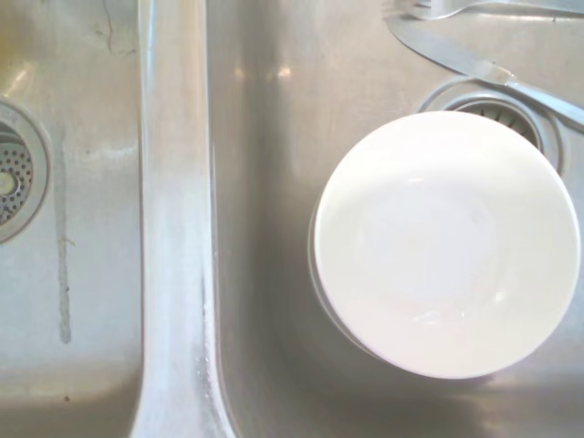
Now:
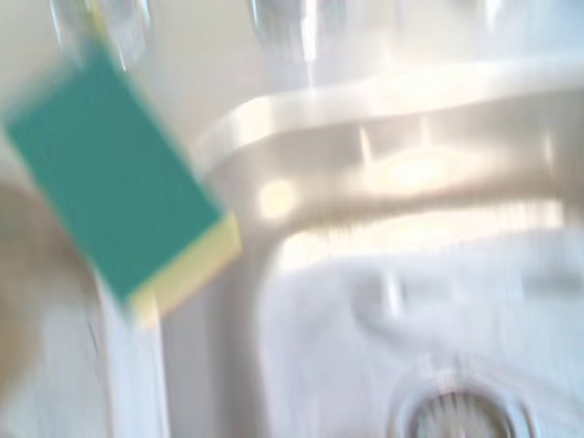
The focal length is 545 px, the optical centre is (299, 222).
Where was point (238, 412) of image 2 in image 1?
[263, 82]
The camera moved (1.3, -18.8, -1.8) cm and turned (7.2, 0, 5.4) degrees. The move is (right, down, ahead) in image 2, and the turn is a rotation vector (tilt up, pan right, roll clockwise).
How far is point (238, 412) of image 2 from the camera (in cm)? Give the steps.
In image 1: (263, 82)
Lens distortion: small
Corrected for the turn = (263, 82) rotated by (-7.2, 0, -5.4) degrees = (254, 157)
Parallax in y = 157 - 412 = -255 px
Pixels from centre = 157 - 222 = -65 px
Depth = (focal length * move down - pixels from centre * move ahead) / parallax = (545 * (-18.8) - (-65) * (-1.8)) / (-255) = (-10246 - 117) / (-255) = -10363 / (-255) = 40.6 cm
